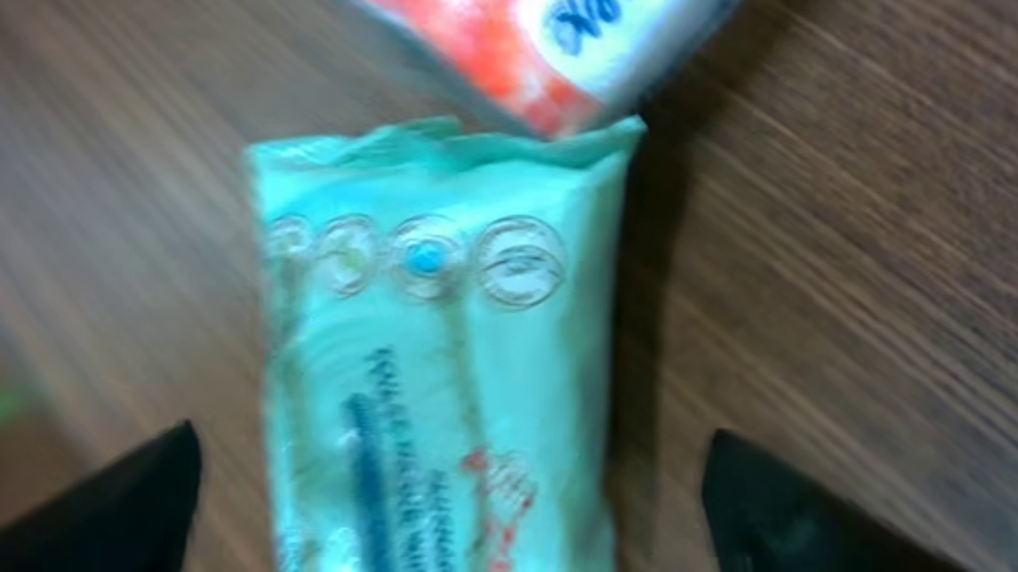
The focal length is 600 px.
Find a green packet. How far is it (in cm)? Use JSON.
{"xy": [439, 232], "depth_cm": 10.3}
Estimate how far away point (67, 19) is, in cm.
18.2
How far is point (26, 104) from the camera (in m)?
0.20
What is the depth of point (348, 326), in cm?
10.9
